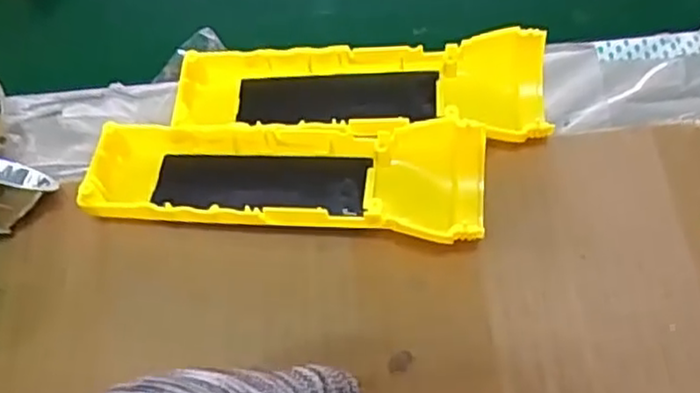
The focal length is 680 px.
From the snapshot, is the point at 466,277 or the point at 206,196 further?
the point at 206,196

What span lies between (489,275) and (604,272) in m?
0.045

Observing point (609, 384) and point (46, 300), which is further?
point (46, 300)

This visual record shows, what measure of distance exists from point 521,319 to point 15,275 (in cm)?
20.6

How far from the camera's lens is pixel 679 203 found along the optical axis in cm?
28.3

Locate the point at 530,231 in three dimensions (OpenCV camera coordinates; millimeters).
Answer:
(74, 14, 280)

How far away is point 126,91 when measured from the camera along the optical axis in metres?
0.328

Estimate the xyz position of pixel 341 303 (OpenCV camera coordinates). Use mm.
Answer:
(-4, 43, 272)

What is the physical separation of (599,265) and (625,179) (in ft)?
0.137

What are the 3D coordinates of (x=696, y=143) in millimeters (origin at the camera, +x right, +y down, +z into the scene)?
(149, -23, 295)

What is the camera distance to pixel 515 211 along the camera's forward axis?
284 mm

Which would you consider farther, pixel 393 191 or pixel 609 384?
pixel 393 191

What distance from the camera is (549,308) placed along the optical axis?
0.266 metres

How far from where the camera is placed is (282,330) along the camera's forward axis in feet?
0.879

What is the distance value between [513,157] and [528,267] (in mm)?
51

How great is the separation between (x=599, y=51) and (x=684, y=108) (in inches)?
1.84

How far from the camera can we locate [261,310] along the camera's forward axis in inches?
10.67

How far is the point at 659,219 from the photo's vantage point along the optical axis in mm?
281

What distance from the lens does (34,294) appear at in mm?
279

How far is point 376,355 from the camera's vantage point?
26.0 cm

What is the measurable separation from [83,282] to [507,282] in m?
0.172
